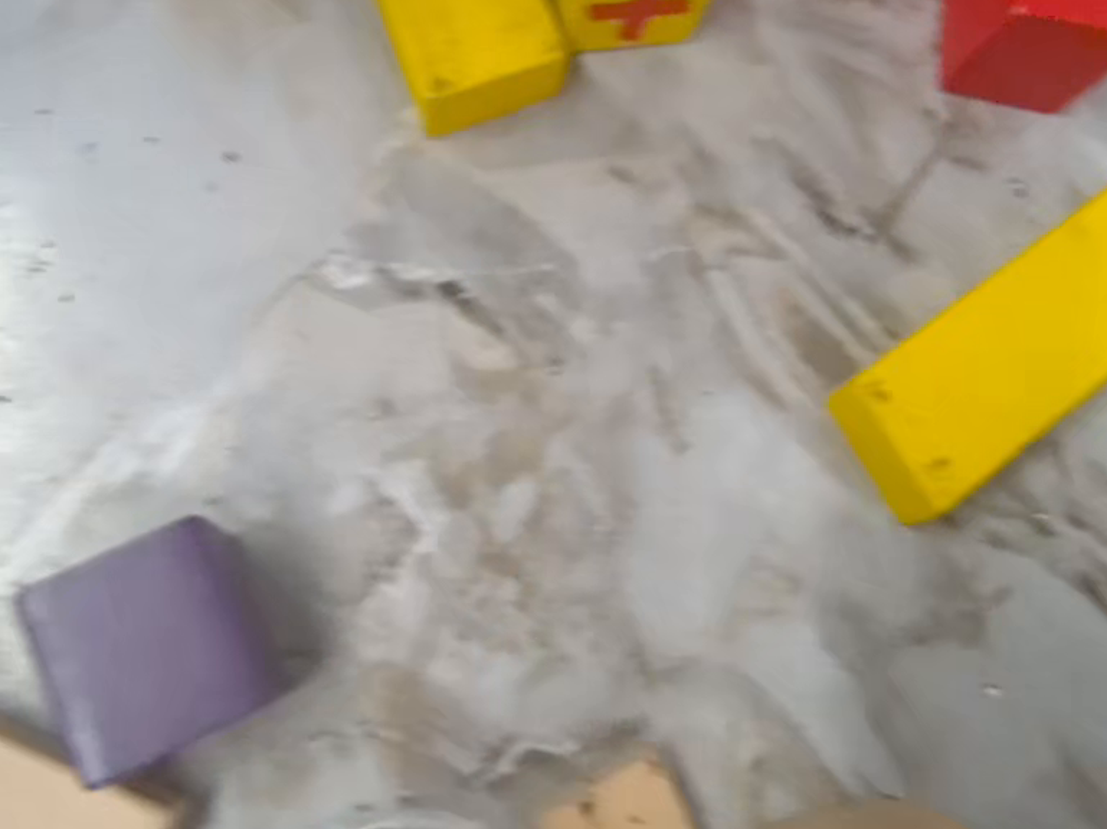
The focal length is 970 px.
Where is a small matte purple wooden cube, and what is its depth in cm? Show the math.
Pixel: (147, 635)
Endpoints: (108, 550), (192, 741)
Size in pixels = sqrt((192 - 108)^2 + (741 - 550)^2) = 209 px
True size ≈ 3.0 cm
Depth = focal length * true size / size in pixels = 970 * 3.0 / 209 = 13.9 cm
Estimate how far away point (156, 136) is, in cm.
18.9
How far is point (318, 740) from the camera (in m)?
0.18
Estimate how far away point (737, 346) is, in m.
0.20
